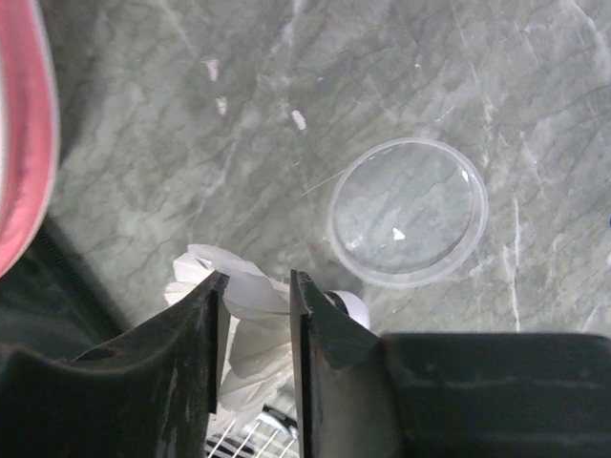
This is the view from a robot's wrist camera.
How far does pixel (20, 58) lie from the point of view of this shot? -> 10.6 cm
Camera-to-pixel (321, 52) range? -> 16.0 cm
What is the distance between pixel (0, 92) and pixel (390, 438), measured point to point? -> 12.2 cm
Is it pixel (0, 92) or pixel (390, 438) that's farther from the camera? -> pixel (0, 92)
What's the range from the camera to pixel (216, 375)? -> 11.5 cm
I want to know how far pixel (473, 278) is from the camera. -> 19.7 cm
